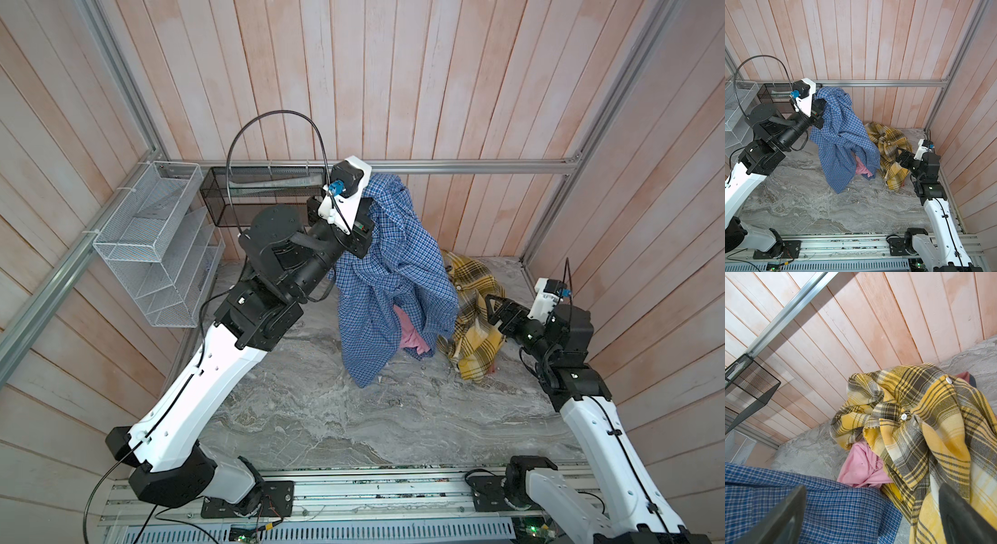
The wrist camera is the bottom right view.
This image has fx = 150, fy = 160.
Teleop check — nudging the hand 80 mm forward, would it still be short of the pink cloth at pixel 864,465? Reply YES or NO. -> YES
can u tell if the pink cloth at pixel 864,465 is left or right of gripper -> left
